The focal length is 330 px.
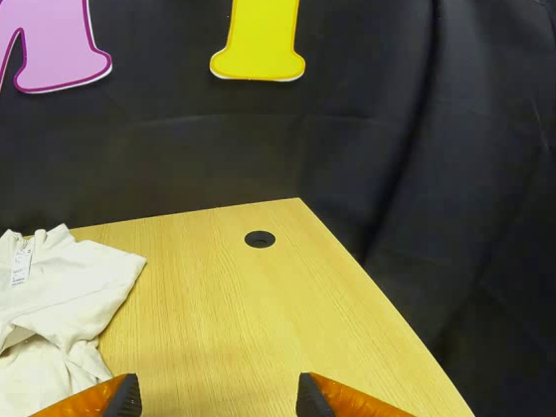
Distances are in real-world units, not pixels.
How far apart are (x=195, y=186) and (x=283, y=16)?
410mm

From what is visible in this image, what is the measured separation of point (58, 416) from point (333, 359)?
33.0 cm

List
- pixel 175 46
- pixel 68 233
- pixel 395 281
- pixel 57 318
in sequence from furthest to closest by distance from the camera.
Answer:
pixel 395 281 → pixel 68 233 → pixel 175 46 → pixel 57 318

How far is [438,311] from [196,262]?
1.785ft

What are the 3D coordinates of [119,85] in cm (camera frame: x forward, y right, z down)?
(42.8, -23.6, -23.2)

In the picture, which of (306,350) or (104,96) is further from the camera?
(104,96)

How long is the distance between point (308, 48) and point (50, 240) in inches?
25.65

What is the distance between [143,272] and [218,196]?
0.827 ft

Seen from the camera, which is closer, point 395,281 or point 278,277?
point 278,277

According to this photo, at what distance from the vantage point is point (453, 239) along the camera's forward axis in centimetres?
59.8

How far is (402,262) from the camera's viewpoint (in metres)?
0.68

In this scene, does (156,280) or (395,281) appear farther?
(395,281)

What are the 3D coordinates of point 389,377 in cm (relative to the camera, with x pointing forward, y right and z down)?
(31.6, 14.6, 21.8)

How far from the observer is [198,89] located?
0.49 meters

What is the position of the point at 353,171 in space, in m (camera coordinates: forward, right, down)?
(0.700, 0.171, -0.094)

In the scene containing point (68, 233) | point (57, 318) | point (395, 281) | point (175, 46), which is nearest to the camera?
point (57, 318)

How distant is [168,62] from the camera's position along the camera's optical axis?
439mm

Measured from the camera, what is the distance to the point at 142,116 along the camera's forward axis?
482 millimetres

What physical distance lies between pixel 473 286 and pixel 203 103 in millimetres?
659

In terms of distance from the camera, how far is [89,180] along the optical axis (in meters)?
0.52

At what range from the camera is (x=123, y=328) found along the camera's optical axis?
365mm

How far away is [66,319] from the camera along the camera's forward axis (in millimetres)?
298

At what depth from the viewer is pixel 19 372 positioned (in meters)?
0.24
